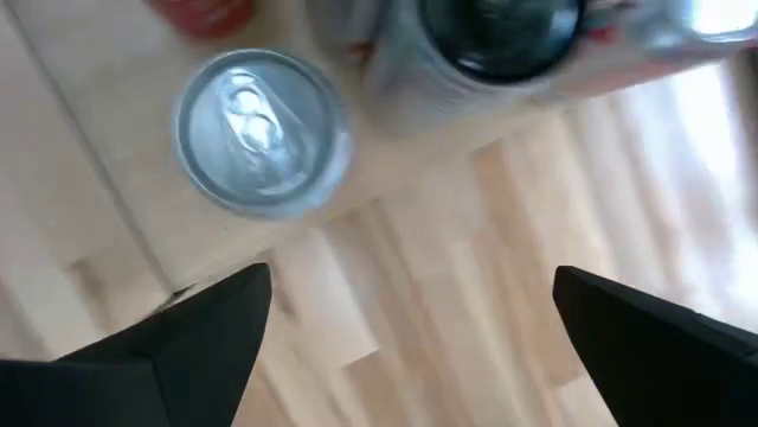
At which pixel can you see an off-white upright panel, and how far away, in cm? This photo doesn't show any off-white upright panel.
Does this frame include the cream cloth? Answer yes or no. no
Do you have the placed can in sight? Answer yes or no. yes
